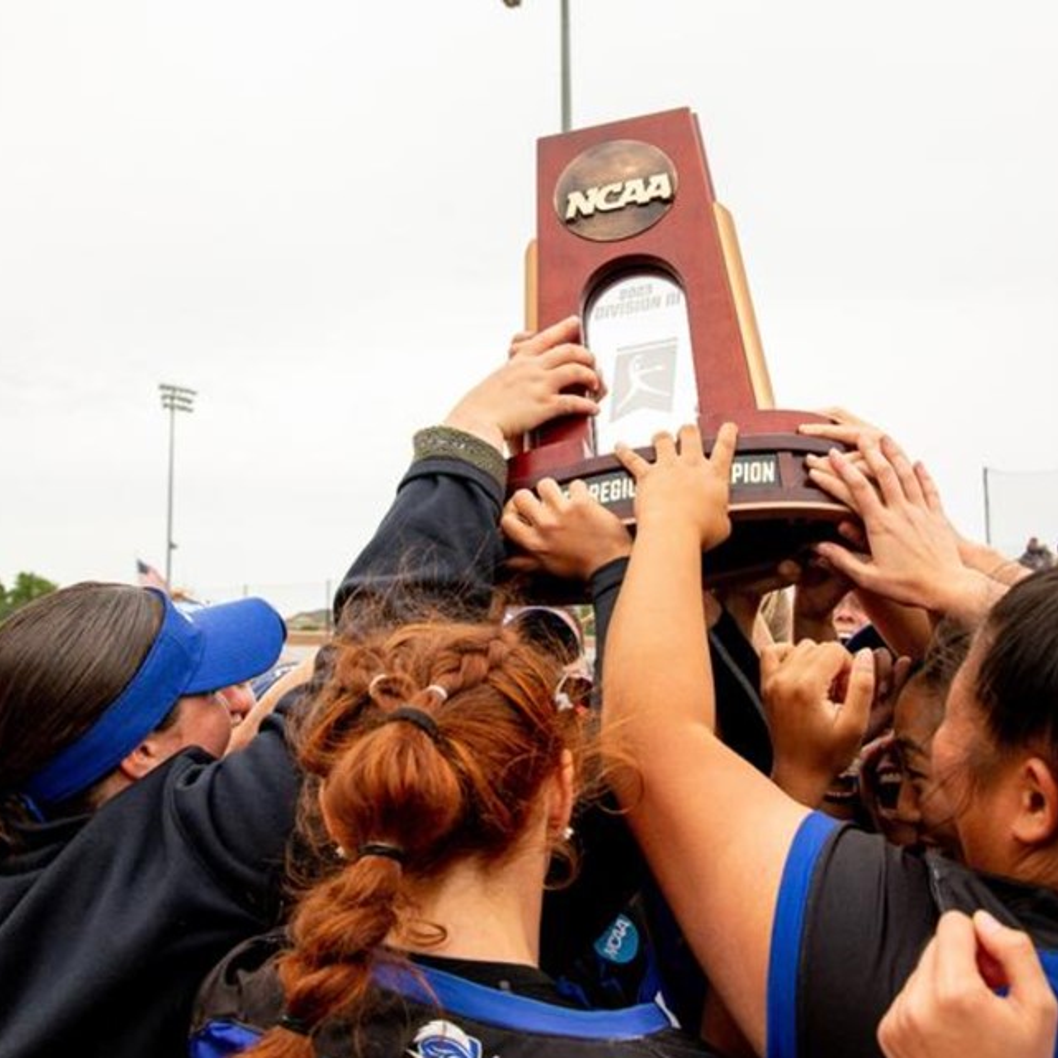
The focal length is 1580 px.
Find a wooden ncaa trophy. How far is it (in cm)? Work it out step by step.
Position in the image: (664, 332)
Endpoints: (585, 129), (755, 576)
Span in the image = √((755 - 585)² + (576 - 129)²) = 478 px
Real span ≈ 47.4 cm
Depth = focal length × real span / span in the image = 1580 × 47.4 / 478 = 156.7 cm
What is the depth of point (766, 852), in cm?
112.3
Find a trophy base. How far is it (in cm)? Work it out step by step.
Position in the image: (755, 510)
Endpoints: (509, 487), (844, 507)
Span in the image = √((844 - 509)² + (507 - 487)²) = 336 px
Real span ≈ 30.2 cm
Depth = focal length × real span / span in the image = 1580 × 30.2 / 336 = 142.0 cm
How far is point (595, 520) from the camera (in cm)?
137.9
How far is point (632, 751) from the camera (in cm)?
121.0
